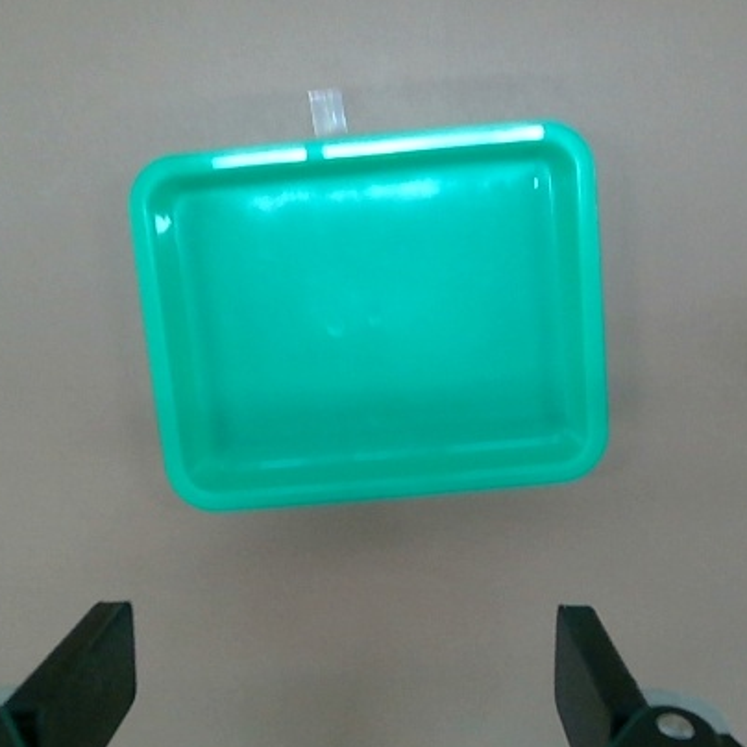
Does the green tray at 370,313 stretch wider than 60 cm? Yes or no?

no

